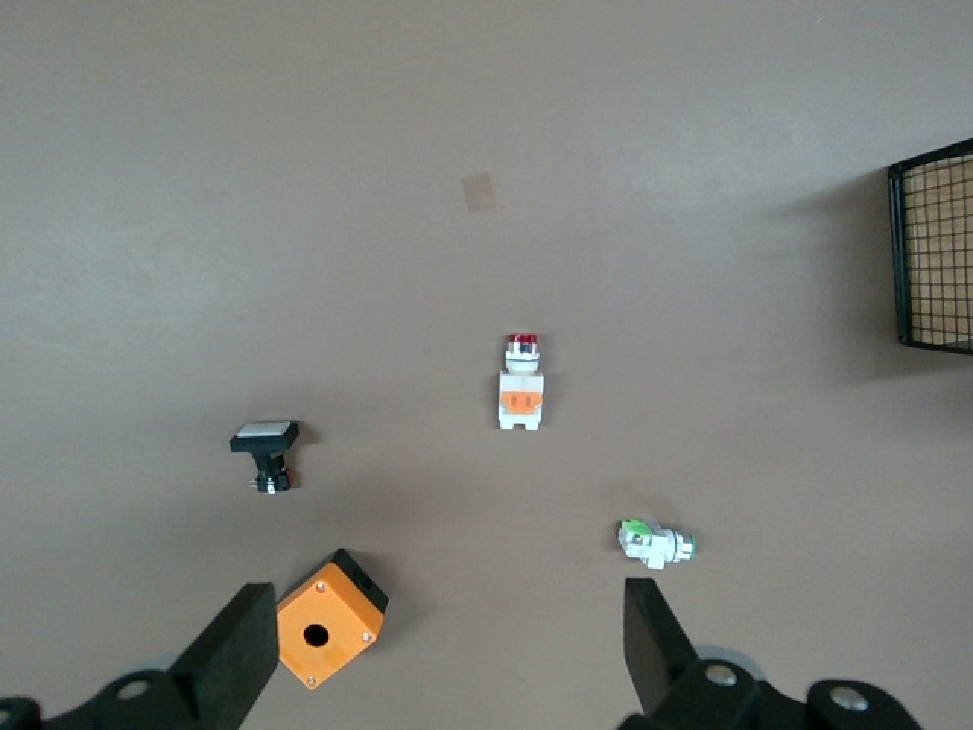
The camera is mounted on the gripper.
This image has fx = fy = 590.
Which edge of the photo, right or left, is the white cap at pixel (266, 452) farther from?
right
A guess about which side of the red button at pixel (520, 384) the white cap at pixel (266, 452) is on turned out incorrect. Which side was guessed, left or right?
right
